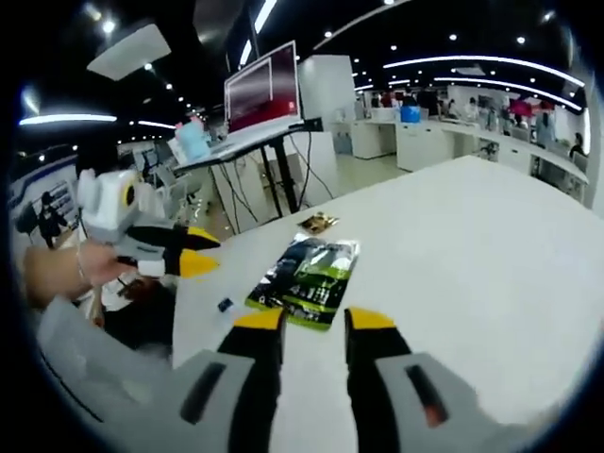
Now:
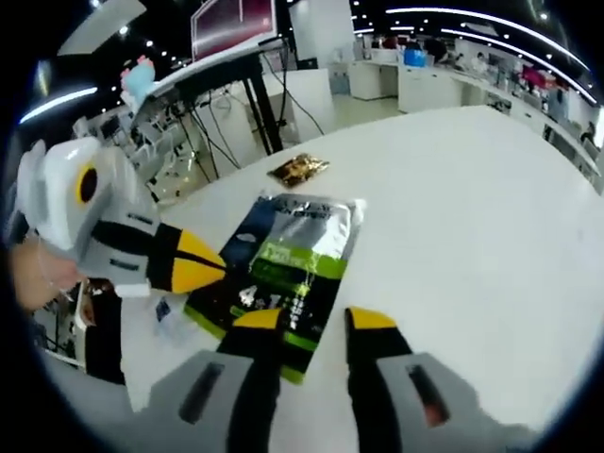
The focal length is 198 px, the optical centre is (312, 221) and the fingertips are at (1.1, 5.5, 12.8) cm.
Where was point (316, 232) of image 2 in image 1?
[333, 258]
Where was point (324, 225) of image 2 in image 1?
[337, 254]
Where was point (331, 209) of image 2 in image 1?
[342, 246]
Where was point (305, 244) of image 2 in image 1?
[327, 264]
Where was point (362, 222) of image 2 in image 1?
[360, 253]
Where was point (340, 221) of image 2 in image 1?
[347, 252]
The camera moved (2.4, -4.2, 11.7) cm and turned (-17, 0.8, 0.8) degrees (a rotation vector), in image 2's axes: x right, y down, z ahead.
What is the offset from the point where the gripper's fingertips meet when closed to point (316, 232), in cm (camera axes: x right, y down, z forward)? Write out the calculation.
Match in image 1: (333, 258)
Lens distortion: small
Corrected for the turn = (333, 258) rotated by (17, -0.8, -0.8) degrees = (330, 198)
Parallax in y = 198 - 232 = -34 px
Pixels from centre = 198 - 221 = -23 px
Depth = (focal length * move down - pixels from centre * move ahead) / parallax = (198 * (-4.2) - (-23) * 11.7) / (-34) = (-831.6 - (-269.1)) / (-34) = -562.5 / (-34) = 16.5 cm
Right of the camera = (x - centre x) * depth / focal length = (316 - 312) * 16.5 / 198 = 0.3 cm
Down from the camera = (y - centre y) * depth / focal length = (232 - 221) * 16.5 / 198 = 0.9 cm
From the fingertips = (right, down, depth) - fingertips = (0.3, 0.9, 16.5) - (1.1, 5.5, 12.8) = (-0.8, -4.6, 3.7) cm
Between the fingers? no
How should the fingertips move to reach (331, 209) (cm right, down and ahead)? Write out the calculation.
Match in image 1: (342, 246)
Lens distortion: small
Corrected for the turn = (342, 246) rotated by (17, -0.8, -0.8) degrees = (339, 186)
Parallax in y = 186 - 209 = -23 px
Pixels from centre = 186 - 221 = -35 px
Depth = (focal length * move down - pixels from centre * move ahead) / parallax = (198 * (-4.2) - (-35) * 11.7) / (-23) = (-831.6 - (-409.5)) / (-23) = -422.1 / (-23) = 18.4 cm
Right of the camera = (x - centre x) * depth / focal length = (331 - 312) * 18.4 / 198 = 1.8 cm
Down from the camera = (y - centre y) * depth / focal length = (209 - 221) * 18.4 / 198 = -1.1 cm
From the fingertips = (right, down, depth) - fingertips = (1.8, -1.1, 18.4) - (1.1, 5.5, 12.8) = (0.7, -6.6, 5.6) cm
Between the fingers? no
